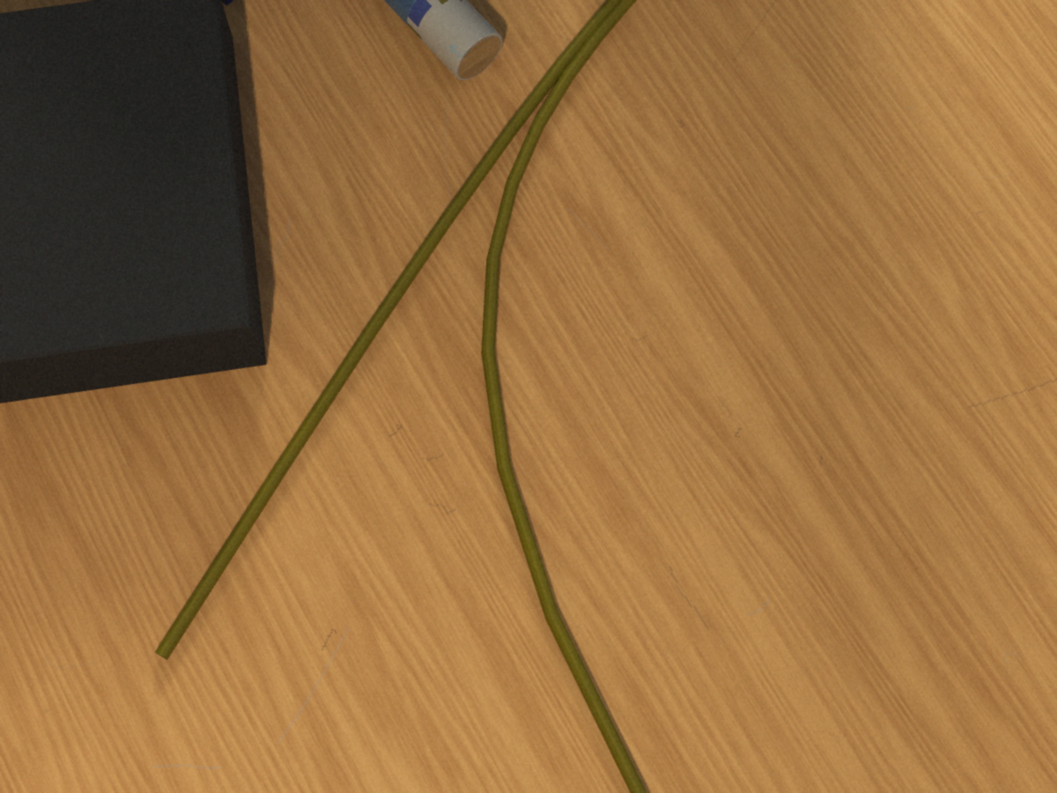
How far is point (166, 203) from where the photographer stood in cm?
52.3

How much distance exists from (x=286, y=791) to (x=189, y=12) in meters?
0.256

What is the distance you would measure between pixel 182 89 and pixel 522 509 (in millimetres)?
177

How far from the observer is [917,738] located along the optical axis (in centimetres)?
49.3

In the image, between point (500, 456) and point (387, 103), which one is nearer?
point (500, 456)

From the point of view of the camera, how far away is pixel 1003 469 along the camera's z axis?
0.523 metres

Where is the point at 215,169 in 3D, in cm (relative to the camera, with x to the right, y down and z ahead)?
(-10.1, -7.3, 52.7)

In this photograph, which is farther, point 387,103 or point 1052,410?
point 387,103

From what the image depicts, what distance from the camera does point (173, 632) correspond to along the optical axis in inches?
19.78

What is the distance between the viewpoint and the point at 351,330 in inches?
21.36

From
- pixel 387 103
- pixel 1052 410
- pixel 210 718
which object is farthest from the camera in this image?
pixel 387 103

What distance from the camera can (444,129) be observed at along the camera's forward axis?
56.9 cm

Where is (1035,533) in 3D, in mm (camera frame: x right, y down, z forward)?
(159, 43, 516)

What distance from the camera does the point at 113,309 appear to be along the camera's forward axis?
51.0cm

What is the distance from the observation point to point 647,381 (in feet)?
1.756

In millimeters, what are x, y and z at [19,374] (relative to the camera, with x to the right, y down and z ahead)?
(-160, -7, 515)

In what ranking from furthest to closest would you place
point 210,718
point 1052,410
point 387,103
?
1. point 387,103
2. point 1052,410
3. point 210,718

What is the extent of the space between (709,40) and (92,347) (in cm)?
24.0

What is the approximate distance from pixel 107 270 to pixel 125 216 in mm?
20

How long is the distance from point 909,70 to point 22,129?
30.2 centimetres

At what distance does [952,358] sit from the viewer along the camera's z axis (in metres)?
0.537

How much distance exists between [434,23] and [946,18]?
18.2 cm

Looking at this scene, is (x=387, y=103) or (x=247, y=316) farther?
(x=387, y=103)
